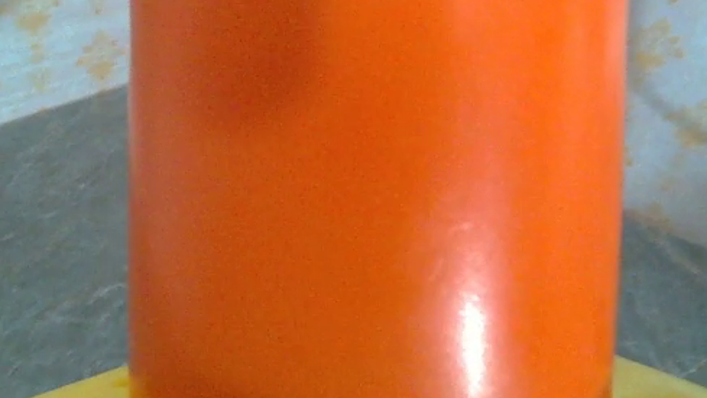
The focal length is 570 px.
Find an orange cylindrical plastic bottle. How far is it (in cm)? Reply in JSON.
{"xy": [378, 187], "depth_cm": 4.9}
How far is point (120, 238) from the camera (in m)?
0.399
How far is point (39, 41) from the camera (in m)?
0.511
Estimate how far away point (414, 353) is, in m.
0.050
